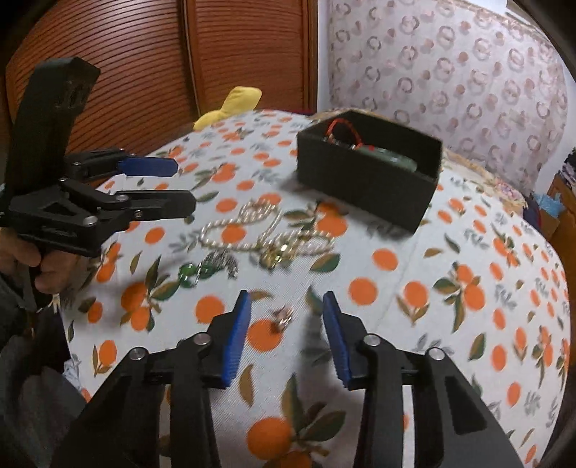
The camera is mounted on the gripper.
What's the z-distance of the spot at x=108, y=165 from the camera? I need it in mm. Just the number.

136

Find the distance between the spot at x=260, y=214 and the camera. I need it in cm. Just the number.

20

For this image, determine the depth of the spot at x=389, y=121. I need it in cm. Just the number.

22

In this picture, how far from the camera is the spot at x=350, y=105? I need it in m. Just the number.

1.83

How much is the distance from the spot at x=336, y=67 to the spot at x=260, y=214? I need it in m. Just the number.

2.26

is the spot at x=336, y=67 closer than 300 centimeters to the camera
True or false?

true

